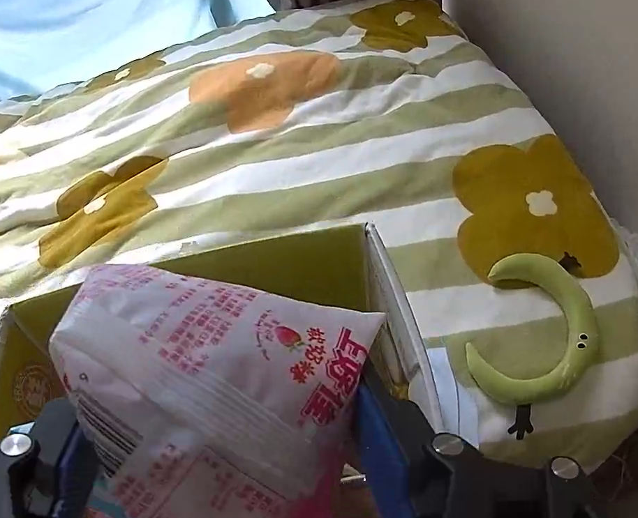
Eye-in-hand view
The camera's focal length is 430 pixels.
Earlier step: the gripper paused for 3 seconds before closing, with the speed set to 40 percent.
Question: What distance is there between the pink-and-white strawberry snack bag located at <219, 403> and the point at <558, 444>, in cm? Digits only.
Answer: 48.7

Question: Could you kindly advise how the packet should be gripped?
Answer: Hold it gently but securely, so that the soft wrapper doesn't burst or slip.

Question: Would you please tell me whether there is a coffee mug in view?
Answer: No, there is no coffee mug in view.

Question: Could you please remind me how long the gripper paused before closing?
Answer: 3 seconds

Question: Depth reading at the pink-and-white strawberry snack bag located at <219, 403>, in cm? Digits only.
Answer: 8.3

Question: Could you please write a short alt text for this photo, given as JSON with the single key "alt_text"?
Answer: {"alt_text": "A gripper holds a pink-and-white packet over an open box on a striped, flowery bedspread, beside a green crescent-shaped toy."}

Question: Need to know if the point at <324, 367> is further from the camera than the point at <454, 453>. Answer yes or no.
Answer: yes

